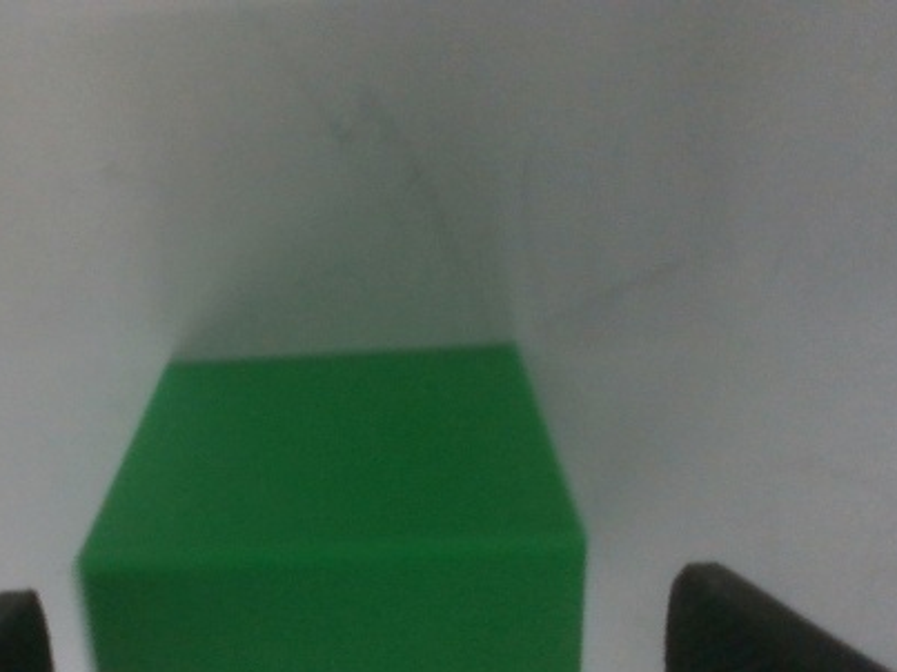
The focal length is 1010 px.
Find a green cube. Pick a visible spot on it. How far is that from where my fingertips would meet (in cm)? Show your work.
Where the fingertips would meet: at (376, 647), depth ≈ 11.9 cm
Green cube: at (330, 566), depth ≈ 9.8 cm
Forward = object depth − fingertip depth = 9.8 − 11.9 = -2.1 cm
Right of the fingertips ≈ -0.5 cm
Down from the fingertips ≈ -1.3 cm
Straight-line distance = √(forward² + right² + down²) = √((-2.1)² + (-0.5)² + (-1.3)²) = 2.5 cm
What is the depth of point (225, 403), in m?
0.128
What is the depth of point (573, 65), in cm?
12.1
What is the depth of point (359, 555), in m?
0.098
